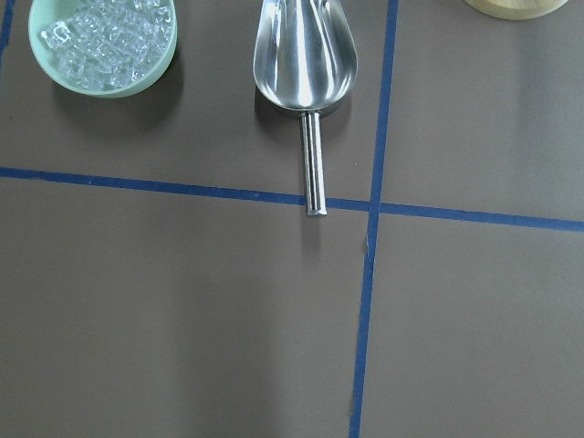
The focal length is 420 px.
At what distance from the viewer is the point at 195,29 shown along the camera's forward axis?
0.435m

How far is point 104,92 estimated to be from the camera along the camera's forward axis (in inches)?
14.75

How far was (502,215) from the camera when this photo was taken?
41.6 cm

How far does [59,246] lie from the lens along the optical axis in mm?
425

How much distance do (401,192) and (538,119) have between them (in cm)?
15.7

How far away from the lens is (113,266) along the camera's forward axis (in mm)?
422

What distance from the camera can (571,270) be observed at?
0.411 meters

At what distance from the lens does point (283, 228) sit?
0.421m

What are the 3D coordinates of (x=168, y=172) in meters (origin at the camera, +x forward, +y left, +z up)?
(0.427, 0.126, 0.046)

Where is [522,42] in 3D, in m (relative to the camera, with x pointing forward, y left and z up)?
(0.426, -0.232, 0.178)

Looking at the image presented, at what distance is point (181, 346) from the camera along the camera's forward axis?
41.5 cm

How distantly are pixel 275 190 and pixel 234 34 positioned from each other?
6.58 inches

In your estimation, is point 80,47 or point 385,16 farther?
point 385,16

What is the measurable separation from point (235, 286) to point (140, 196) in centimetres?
13.2

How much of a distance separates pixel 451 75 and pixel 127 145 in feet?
1.102

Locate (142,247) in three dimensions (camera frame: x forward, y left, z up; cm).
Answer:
(42.3, 15.1, -3.0)

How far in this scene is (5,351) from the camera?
419 millimetres

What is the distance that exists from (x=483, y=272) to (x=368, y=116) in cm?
19.1

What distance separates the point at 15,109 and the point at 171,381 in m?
0.320

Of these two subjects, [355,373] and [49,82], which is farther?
[49,82]
